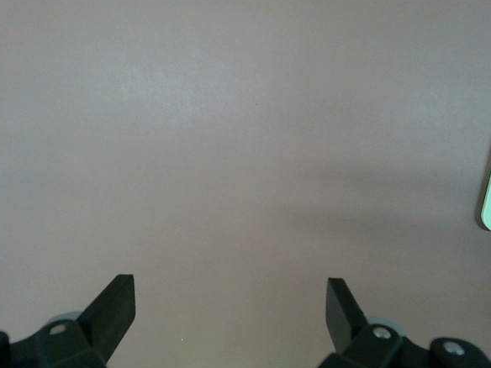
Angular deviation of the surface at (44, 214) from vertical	90 deg
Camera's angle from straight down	11 deg
